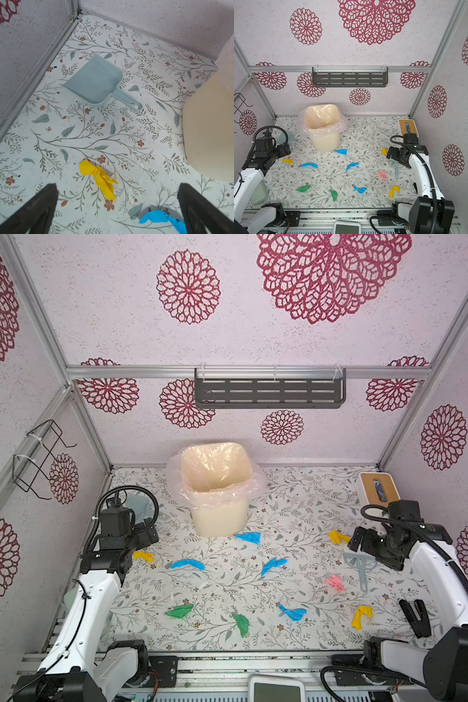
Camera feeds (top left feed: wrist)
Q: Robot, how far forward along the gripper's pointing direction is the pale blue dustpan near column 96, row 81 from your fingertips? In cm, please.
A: 27.4 cm
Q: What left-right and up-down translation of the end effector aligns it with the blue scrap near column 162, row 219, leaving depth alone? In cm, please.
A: 8.4 cm right, 17.6 cm down
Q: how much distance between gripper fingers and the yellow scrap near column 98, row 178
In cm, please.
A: 16.3 cm
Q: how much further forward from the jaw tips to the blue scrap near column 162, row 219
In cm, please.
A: 7.3 cm
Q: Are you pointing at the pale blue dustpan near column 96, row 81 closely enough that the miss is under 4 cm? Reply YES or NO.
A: NO
